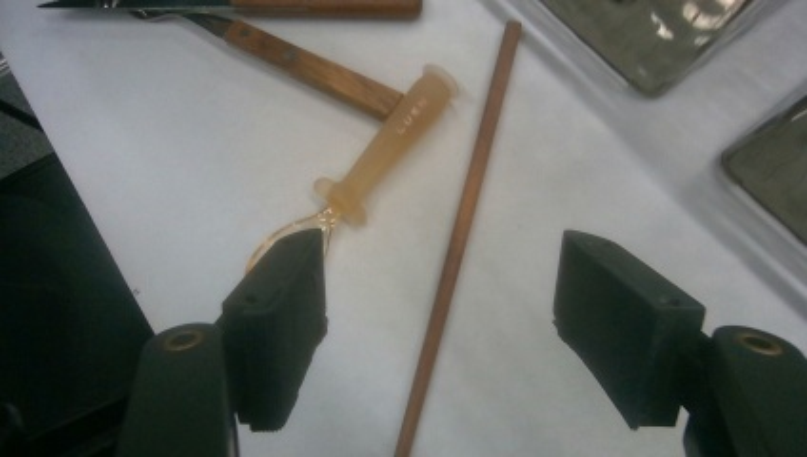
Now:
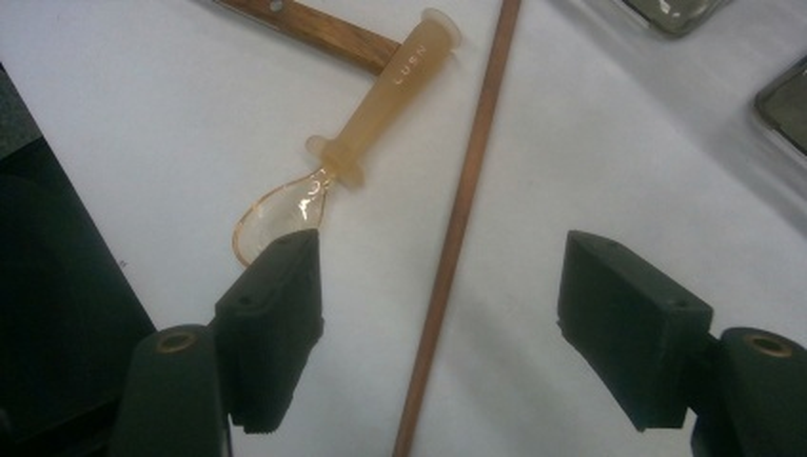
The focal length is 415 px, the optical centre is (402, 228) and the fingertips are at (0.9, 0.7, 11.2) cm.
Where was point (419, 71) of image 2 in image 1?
[420, 120]
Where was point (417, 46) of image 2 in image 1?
[419, 98]
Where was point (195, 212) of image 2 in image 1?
[207, 245]
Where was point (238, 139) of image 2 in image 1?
[250, 178]
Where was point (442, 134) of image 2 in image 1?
[440, 178]
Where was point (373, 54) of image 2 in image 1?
[378, 102]
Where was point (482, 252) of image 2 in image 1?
[475, 289]
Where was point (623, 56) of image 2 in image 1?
[605, 111]
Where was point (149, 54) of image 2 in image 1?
[166, 91]
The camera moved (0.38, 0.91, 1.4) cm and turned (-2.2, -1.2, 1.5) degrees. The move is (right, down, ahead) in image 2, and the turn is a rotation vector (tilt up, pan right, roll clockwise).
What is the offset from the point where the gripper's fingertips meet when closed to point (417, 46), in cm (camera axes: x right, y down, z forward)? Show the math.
Same point in image 1: (419, 98)
Lens distortion: small
Without the rotation = (419, 98) rotated by (2.2, 1.2, -1.5) degrees = (424, 80)
Parallax in y = 80 − 46 = 34 px
Pixels from centre = 80 − 228 = -148 px
Depth = (focal length × move down − pixels from centre × move ahead) / parallax = (415 × 0.91 − (-148) × 1.4) / 34 = (377.65 − (-207.2)) / 34 = 584.85 / 34 = 17.2 cm
Right of the camera = (x − centre x) × depth / focal length = (417 − 402) × 17.2 / 415 = 0.6 cm
Down from the camera = (y − centre y) × depth / focal length = (46 − 228) × 17.2 / 415 = -7.5 cm
Offset = (right, down, depth) − fingertips = (0.6, -7.5, 17.2) − (0.9, 0.7, 11.2) = (-0.3, -8.2, 6.0) cm
Would the fingertips close on that exact spot? no
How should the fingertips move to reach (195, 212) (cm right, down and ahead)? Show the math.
Same point in image 1: (207, 245)
Lens distortion: small
Without the rotation = (207, 245) rotated by (2.2, 1.2, -1.5) degrees = (218, 234)
Parallax in x = 218 − 195 = 23 px
Pixels from centre = 218 − 402 = -184 px
Depth = (focal length × move right − pixels from centre × move ahead) / parallax = (415 × 0.38 − (-184) × 1.4) / 23 = (157.7 − (-257.6)) / 23 = 415.3 / 23 = 18.1 cm
Right of the camera = (x − centre x) × depth / focal length = (195 − 402) × 18.1 / 415 = -9.0 cm
Down from the camera = (y − centre y) × depth / focal length = (212 − 228) × 18.1 / 415 = -0.7 cm
Offset = (right, down, depth) − fingertips = (-9.0, -0.7, 18.1) − (0.9, 0.7, 11.2) = (-9.9, -1.4, 6.9) cm
Would the fingertips close on that exact spot? no
